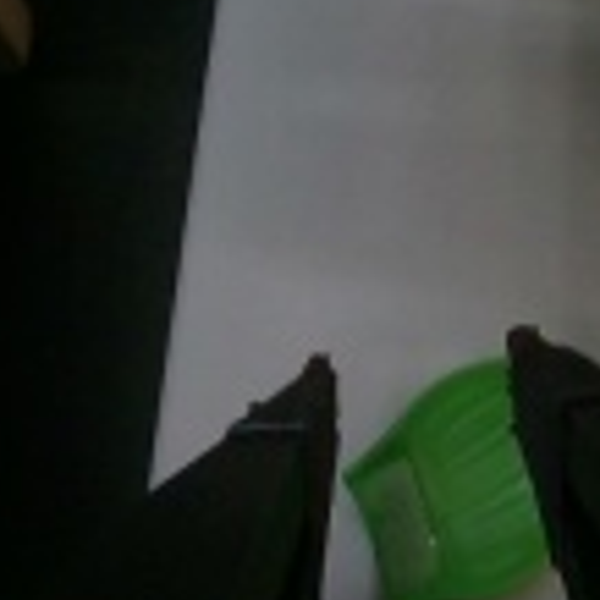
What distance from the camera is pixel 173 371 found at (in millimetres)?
188

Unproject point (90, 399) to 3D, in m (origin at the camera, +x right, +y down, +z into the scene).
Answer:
(-0.043, 0.015, 0.189)

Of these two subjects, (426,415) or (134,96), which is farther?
(134,96)

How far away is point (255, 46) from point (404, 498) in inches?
3.40

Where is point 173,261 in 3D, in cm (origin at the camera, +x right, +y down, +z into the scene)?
(-2.7, -0.6, 19.3)

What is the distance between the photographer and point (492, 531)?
160 mm

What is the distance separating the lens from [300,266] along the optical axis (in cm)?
18.8

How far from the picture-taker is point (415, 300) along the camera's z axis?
0.18 meters

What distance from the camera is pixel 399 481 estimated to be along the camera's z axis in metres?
0.17

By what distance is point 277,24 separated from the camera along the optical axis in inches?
7.93

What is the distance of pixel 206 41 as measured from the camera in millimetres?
205

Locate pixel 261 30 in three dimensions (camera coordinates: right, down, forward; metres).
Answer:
(-0.009, -0.047, 0.202)

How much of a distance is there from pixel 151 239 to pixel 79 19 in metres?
0.05

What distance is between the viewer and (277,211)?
19.2 cm

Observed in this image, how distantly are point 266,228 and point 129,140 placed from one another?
3.7 cm

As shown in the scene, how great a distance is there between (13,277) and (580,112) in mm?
128

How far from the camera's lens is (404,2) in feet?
0.65
